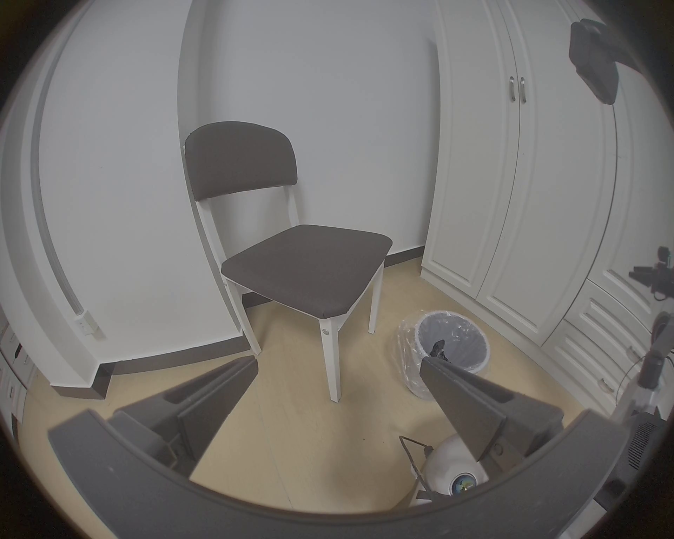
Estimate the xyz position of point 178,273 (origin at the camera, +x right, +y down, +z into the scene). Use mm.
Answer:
(-489, 9, 444)

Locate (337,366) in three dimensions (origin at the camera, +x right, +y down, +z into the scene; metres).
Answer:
(-0.001, 0.229, 0.403)

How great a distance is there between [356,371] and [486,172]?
972 millimetres

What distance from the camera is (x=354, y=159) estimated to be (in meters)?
0.81

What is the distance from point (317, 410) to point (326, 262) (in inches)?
18.70

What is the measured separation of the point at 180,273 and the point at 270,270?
0.34 meters

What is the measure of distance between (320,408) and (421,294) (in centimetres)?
78.8

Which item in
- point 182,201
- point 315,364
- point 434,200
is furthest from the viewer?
point 434,200

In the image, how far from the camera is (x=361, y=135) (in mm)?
760

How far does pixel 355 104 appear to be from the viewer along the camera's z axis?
668 millimetres

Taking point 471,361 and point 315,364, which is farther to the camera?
point 315,364

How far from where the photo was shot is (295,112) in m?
0.60

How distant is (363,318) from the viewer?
845 millimetres

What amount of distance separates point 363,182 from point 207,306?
0.90m

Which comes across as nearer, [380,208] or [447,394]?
[447,394]

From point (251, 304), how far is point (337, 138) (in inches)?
36.70

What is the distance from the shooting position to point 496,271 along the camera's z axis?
0.66 metres

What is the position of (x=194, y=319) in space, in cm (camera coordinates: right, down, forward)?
(-50.8, 17.4, 52.9)

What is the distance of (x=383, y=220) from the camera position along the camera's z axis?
106.0 cm

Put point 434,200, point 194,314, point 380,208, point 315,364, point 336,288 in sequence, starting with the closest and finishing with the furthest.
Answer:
point 336,288 → point 194,314 → point 315,364 → point 434,200 → point 380,208

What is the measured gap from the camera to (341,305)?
0.968 ft

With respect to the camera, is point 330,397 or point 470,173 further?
point 470,173

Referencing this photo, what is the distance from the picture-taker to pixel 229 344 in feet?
2.07
